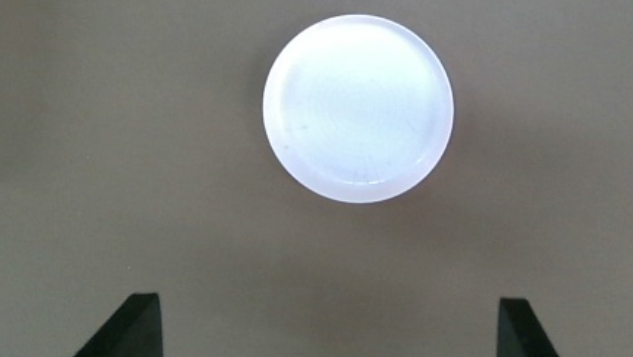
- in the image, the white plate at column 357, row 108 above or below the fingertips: above
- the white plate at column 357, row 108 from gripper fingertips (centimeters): 40
